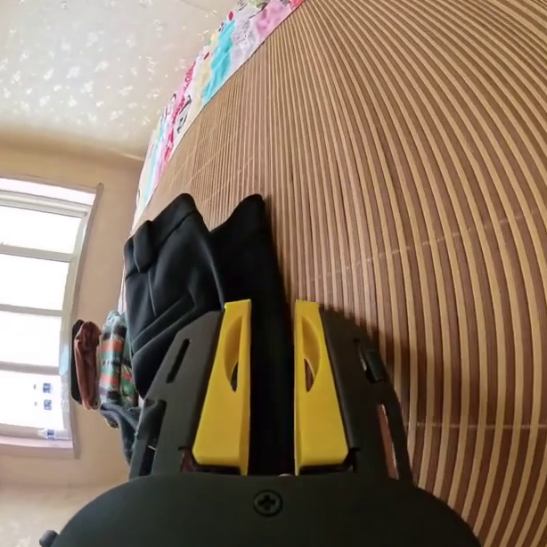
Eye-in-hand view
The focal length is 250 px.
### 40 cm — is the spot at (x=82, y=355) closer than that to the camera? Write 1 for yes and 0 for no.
0

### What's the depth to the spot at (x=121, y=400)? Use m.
around 0.548 m

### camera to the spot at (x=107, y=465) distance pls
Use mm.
around 1127 mm

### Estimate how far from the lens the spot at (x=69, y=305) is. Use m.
around 1.369 m

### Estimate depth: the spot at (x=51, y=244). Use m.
around 1.445 m

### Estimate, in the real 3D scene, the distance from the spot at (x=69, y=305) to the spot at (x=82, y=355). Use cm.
around 99.0 cm

